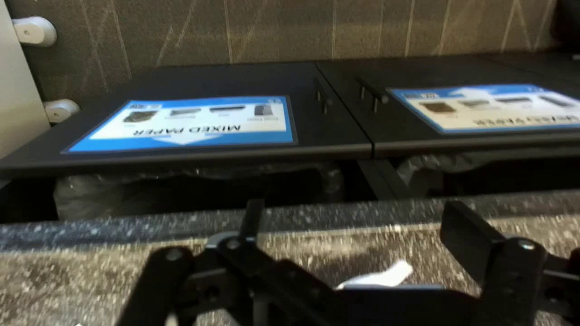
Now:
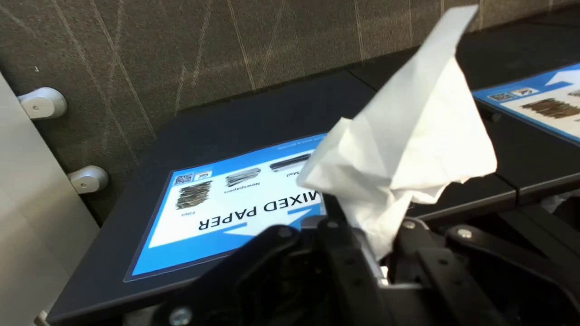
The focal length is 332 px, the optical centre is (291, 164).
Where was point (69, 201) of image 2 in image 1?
[38, 125]
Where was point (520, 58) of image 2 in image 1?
[448, 77]
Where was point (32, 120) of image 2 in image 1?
[21, 44]
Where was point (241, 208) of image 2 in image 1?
[172, 127]
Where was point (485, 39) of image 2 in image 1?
[436, 62]
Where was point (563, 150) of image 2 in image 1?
[422, 130]
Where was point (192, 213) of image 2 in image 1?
[133, 126]
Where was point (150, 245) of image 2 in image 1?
[90, 137]
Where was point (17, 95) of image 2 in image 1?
[12, 18]
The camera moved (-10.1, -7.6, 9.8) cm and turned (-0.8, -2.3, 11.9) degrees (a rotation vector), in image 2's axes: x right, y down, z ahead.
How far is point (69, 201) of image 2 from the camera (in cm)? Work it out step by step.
In image 1: (38, 125)
Lens distortion: small
With the camera's turn undone = (38, 125) rotated by (0.8, 2.3, -11.9) degrees = (55, 172)
Shift in y = 172 - 201 = -29 px
Pixels from centre = 172 - 164 = 8 px
Depth = (focal length * move down - pixels from centre * move ahead) / shift = (332 * (-7.6) - 8 * 9.8) / (-29) = (-2523.2 - 78.4) / (-29) = -2601.6 / (-29) = 89.7 cm
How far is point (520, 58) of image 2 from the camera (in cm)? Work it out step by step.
In image 1: (448, 77)
Lens distortion: small
With the camera's turn undone = (448, 77) rotated by (0.8, 2.3, -11.9) degrees = (443, 38)
Shift in x = 443 - 520 = -77 px
Pixels from centre = 443 - 291 = 152 px
Depth = (focal length * move right - pixels from centre * move ahead) / shift = (332 * (-10.1) - 152 * 9.8) / (-77) = (-3353.2 - 1489.6) / (-77) = -4842.8 / (-77) = 62.9 cm
